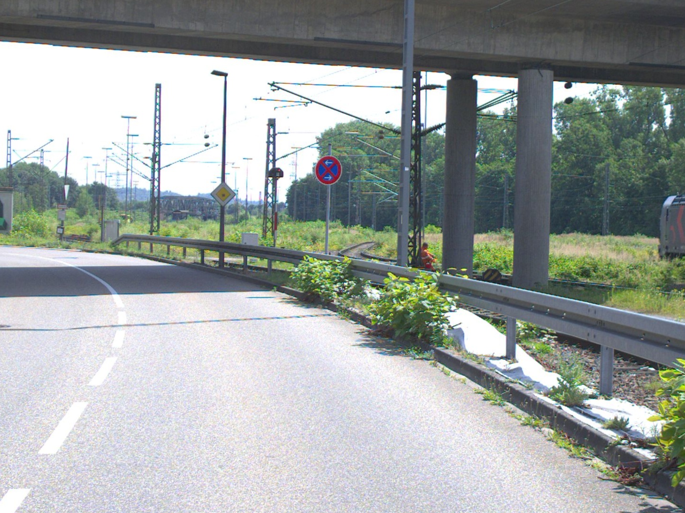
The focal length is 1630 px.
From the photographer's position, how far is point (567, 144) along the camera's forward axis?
4609 centimetres

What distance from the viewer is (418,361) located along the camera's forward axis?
56.8 ft

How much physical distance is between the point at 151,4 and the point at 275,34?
379 cm

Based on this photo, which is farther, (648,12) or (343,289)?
(648,12)

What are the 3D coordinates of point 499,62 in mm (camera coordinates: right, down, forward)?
(5003, -6165, 52067)

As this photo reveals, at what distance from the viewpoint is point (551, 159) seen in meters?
45.6

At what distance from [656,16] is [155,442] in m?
36.9

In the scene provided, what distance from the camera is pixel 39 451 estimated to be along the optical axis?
35.2ft

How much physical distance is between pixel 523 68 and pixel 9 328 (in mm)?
32462

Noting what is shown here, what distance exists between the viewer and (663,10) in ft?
147

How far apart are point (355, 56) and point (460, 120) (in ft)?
15.9

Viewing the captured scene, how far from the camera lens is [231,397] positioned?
14.1m

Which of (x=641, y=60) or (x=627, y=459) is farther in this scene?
(x=641, y=60)

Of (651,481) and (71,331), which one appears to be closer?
(651,481)

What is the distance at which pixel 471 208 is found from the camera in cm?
5249

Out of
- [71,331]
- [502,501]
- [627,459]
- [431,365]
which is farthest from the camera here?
[71,331]

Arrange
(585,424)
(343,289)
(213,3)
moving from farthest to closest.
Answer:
(213,3) → (343,289) → (585,424)

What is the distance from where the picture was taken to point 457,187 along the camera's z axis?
173 ft

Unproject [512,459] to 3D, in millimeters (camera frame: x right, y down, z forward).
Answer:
(1080, 1279, 10380)

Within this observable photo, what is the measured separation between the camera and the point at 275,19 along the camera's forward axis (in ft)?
133

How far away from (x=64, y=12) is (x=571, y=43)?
14783 millimetres

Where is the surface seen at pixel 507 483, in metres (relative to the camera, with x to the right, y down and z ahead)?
(0.94, 1.29, 9.33)

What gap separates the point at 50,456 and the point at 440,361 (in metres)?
7.40
